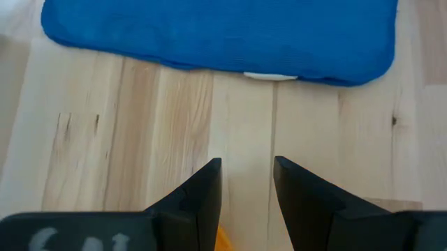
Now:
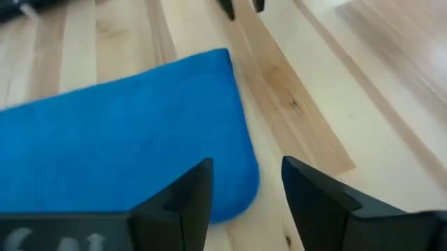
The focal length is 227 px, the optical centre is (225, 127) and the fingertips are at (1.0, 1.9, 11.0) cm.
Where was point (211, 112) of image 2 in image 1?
out of view
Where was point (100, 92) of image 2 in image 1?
out of view
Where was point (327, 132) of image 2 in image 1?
out of view
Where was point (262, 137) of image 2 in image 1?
[407, 25]
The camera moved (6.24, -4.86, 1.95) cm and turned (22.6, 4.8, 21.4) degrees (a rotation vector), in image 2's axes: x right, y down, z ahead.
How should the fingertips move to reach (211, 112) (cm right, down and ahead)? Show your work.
Same point in image 1: out of view, so can't triangulate
Depth by eye ≈ 17.8 cm
Right of the camera = (x − centre x) × depth ÷ focal length = (211 − 225) × 17.8 ÷ 227 = -1.1 cm
Down from the camera = (y − centre y) × depth ÷ focal length = (112 − 127) × 17.8 ÷ 227 = -1.2 cm
Offset = (right, down, depth) − fingertips = (-1.1, -1.2, 17.8) − (1.0, 1.9, 11.0) = (-2.1, -3.1, 6.8) cm
Between the fingers? no
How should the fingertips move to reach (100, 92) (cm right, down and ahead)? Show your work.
Same point in image 1: out of view, so can't triangulate
Depth by eye ≈ 21.5 cm
Right of the camera = (x − centre x) × depth ÷ focal length = (100 − 225) × 21.5 ÷ 227 = -11.8 cm
Down from the camera = (y − centre y) × depth ÷ focal length = (92 − 127) × 21.5 ÷ 227 = -3.3 cm
Offset = (right, down, depth) − fingertips = (-11.8, -3.3, 21.5) − (1.0, 1.9, 11.0) = (-12.8, -5.2, 10.5) cm
Between the fingers? no
